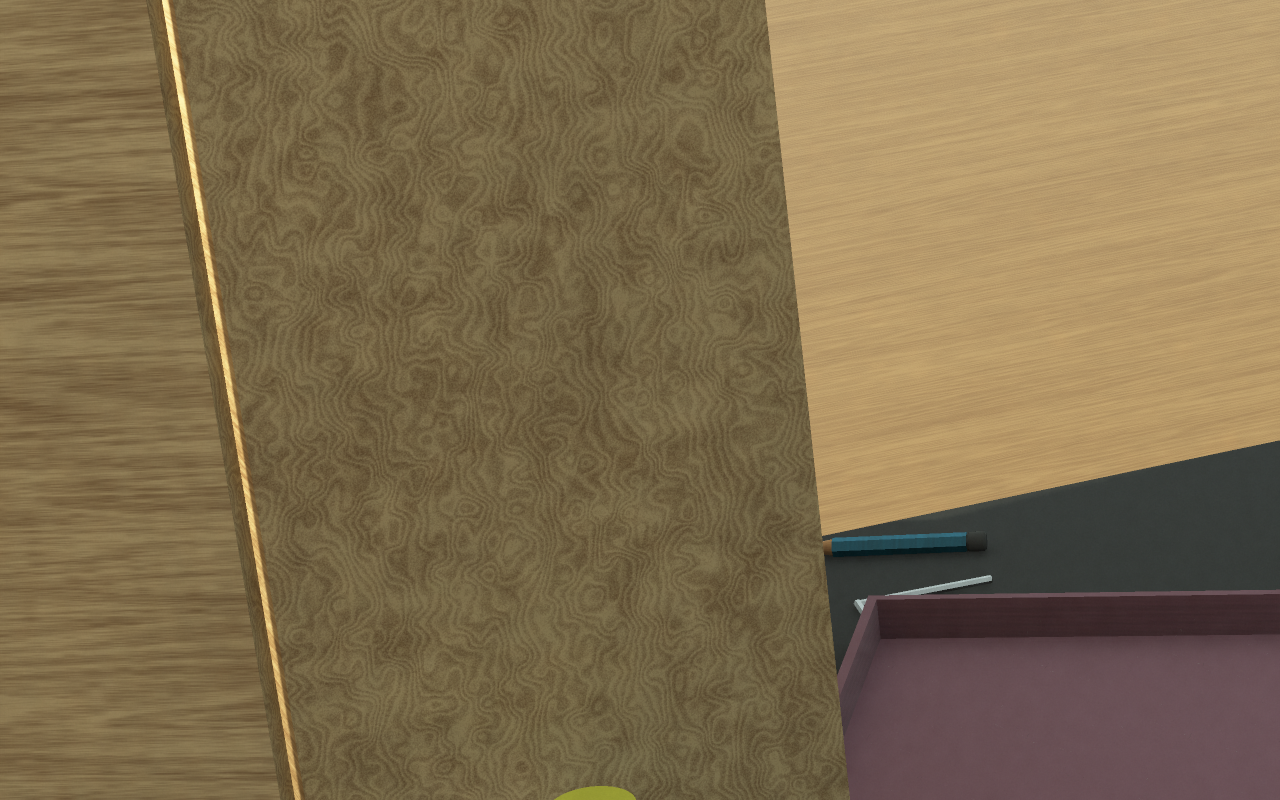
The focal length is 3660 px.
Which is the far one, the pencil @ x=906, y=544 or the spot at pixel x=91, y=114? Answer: the pencil @ x=906, y=544
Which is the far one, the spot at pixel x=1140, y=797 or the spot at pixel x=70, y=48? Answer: the spot at pixel x=1140, y=797
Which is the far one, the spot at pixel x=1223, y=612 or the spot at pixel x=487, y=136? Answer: the spot at pixel x=1223, y=612
